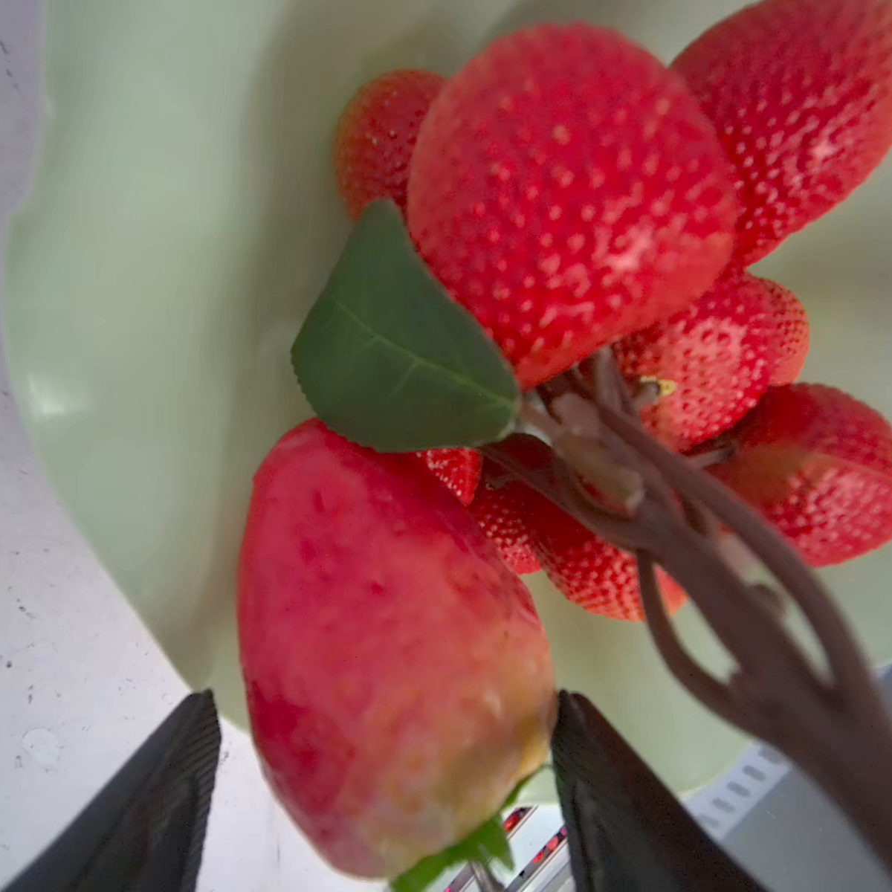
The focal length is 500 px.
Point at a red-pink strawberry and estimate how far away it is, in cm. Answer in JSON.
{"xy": [395, 658], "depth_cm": 7.8}
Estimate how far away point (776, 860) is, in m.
0.275
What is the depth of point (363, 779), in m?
0.074
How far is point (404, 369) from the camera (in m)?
0.071
